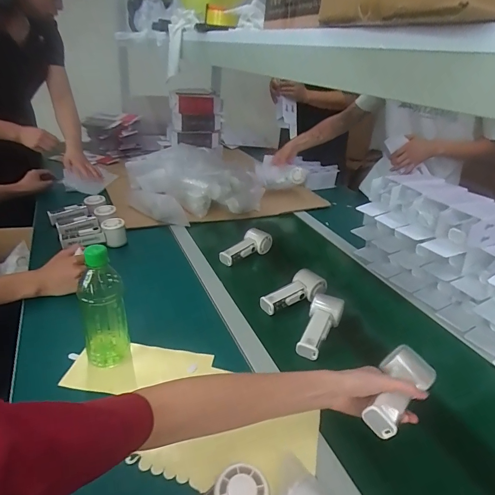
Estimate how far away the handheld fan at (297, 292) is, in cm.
75.5
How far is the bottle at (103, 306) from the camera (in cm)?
54.4
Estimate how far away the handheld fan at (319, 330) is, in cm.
68.2
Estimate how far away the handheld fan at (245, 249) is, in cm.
91.9
